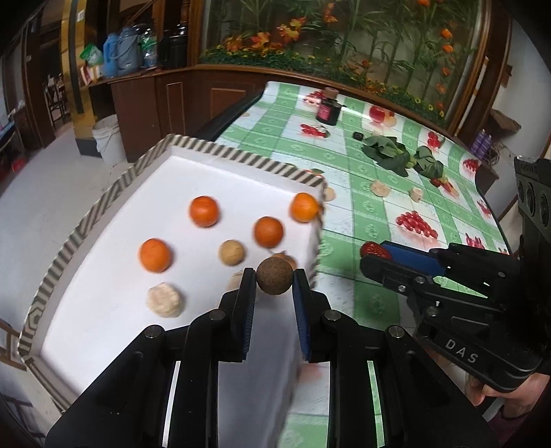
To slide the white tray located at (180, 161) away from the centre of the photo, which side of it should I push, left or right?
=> right
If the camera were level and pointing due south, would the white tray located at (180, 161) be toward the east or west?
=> east
